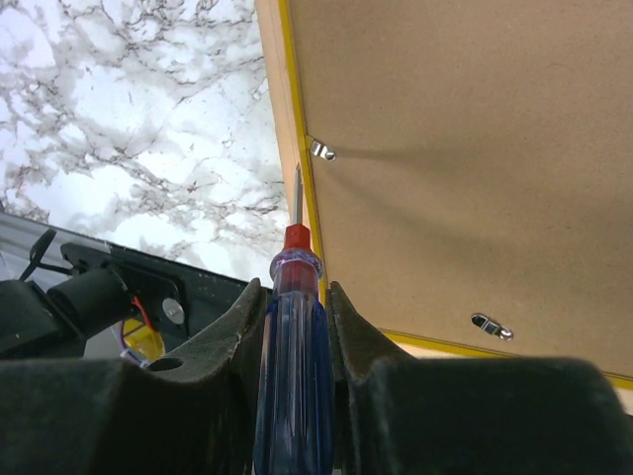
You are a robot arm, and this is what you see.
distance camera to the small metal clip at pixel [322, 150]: 9.1 inches
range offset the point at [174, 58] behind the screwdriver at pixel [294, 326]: 6.2 inches
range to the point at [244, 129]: 10.5 inches
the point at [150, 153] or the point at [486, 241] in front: the point at [486, 241]
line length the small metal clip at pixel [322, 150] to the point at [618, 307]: 6.8 inches
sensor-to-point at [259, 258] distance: 12.1 inches
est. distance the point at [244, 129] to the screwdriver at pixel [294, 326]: 7.4 inches
